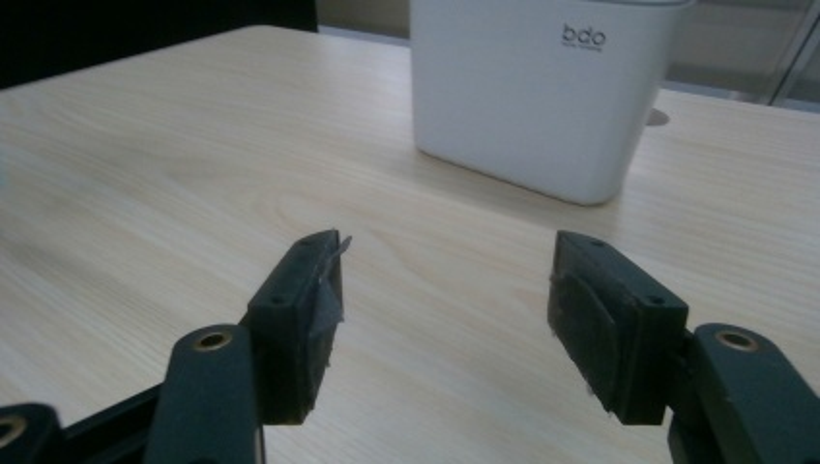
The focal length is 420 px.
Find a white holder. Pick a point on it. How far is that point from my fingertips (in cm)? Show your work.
Where the fingertips would meet: pixel (442, 256), depth ≈ 11.2 cm
White holder: pixel (542, 87), depth ≈ 22.6 cm
Ahead = object depth − fingertip depth = 22.6 − 11.2 = 11.4 cm
Right of the fingertips ≈ 6.3 cm
Down from the fingertips ≈ -8.4 cm
Total distance = √(ahead² + right² + down²) = √(11.4² + 6.3² + (-8.4)²) = 15.5 cm
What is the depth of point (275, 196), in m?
0.267
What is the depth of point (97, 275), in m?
0.211
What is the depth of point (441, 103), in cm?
27.1
